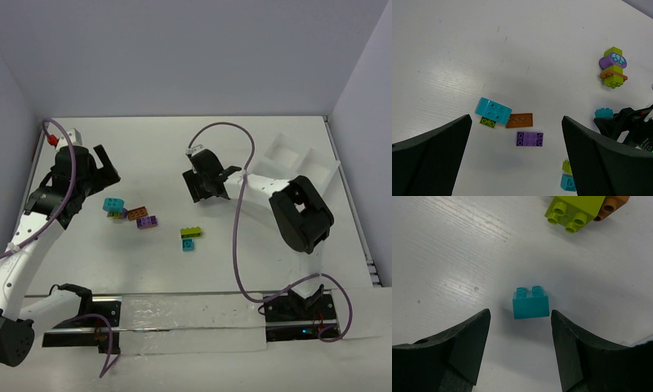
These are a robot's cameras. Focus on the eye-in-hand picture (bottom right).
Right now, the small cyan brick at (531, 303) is 0.7 inches from the gripper tips.
